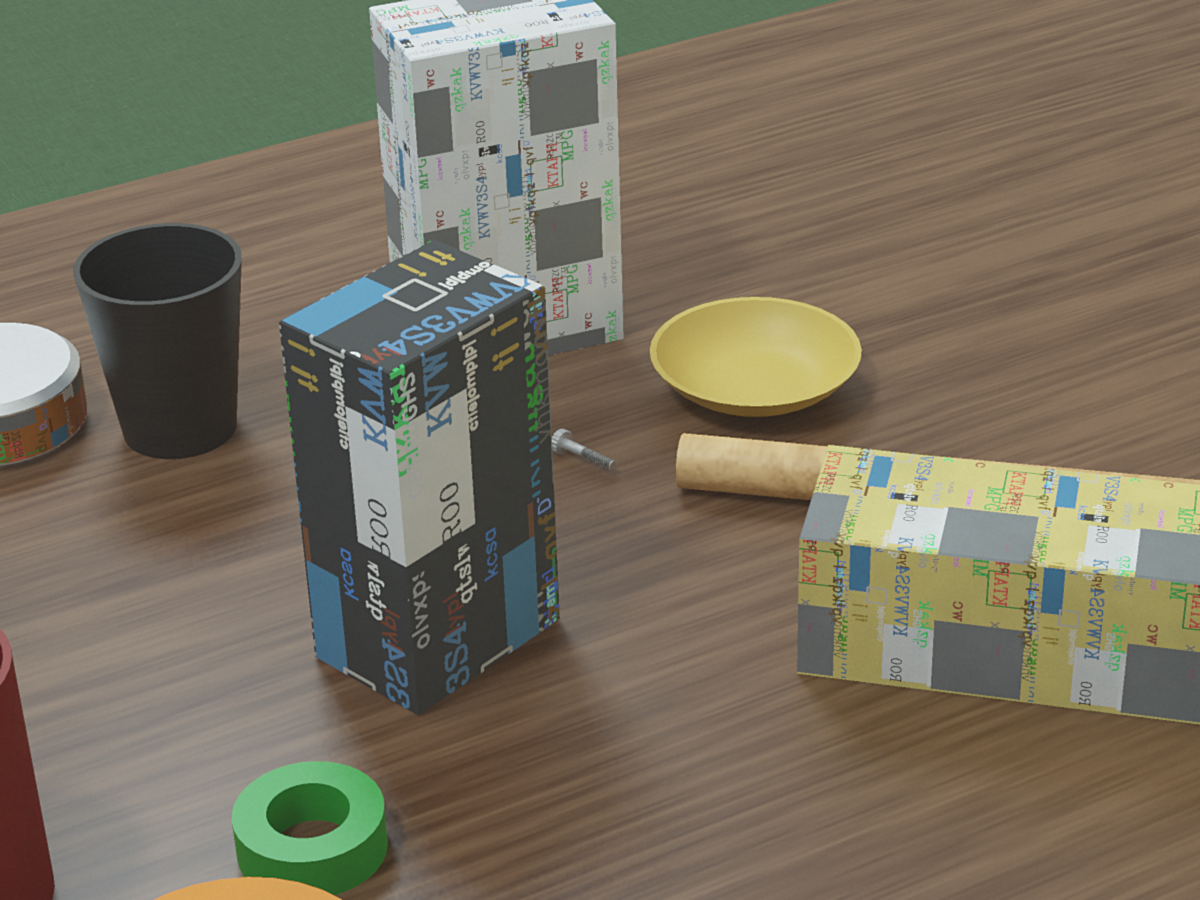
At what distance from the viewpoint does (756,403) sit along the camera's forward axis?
1228 millimetres

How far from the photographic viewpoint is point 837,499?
1074 millimetres

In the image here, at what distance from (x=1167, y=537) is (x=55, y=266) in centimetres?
64.1

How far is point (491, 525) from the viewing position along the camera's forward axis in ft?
3.496

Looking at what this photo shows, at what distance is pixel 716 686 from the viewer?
3.562 ft

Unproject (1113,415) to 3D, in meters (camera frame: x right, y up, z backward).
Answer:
(0.244, 0.016, -1.251)

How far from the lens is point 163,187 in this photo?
1475mm

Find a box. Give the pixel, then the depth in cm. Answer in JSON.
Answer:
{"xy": [507, 146], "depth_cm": 124.0}

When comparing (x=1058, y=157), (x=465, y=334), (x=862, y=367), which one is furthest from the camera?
(x=1058, y=157)

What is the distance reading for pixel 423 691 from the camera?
1.070 metres

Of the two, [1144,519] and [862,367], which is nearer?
[1144,519]

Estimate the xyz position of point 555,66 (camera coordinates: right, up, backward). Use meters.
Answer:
(-0.021, 0.179, -1.227)

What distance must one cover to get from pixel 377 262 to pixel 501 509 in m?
0.360

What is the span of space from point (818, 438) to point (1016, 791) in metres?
0.263

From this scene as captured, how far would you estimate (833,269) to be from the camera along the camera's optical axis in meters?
1.376

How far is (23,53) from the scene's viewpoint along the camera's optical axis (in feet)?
12.514

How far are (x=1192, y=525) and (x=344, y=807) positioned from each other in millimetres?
355

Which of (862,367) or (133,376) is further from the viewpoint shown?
(862,367)
